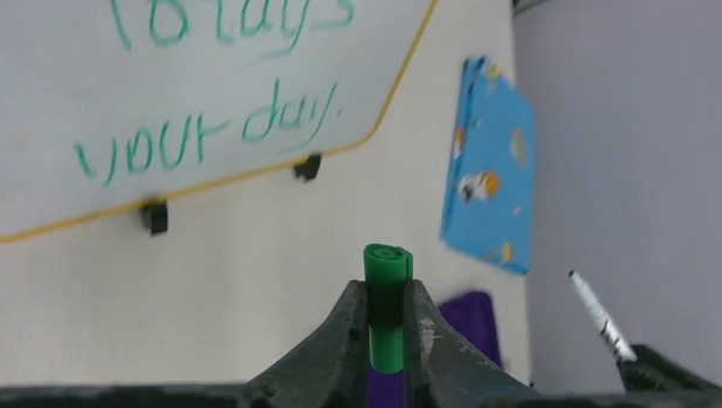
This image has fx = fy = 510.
The estimated depth of the spot at pixel (175, 211) from the camera is 429 millimeters.
The distance between the lens and the green cap near (387, 263) is 137 millimeters.
The camera is separated from the spot at pixel (44, 32) by 258 millimeters.
In the depth comparison of the spot at pixel (189, 306) and the spot at pixel (135, 162), the closer one is the spot at pixel (135, 162).
Measured from the camera, the spot at pixel (532, 338) is 813 millimeters away.
Of the spot at pixel (360, 237) and the spot at pixel (156, 206), the lower depth value goes to the spot at pixel (156, 206).
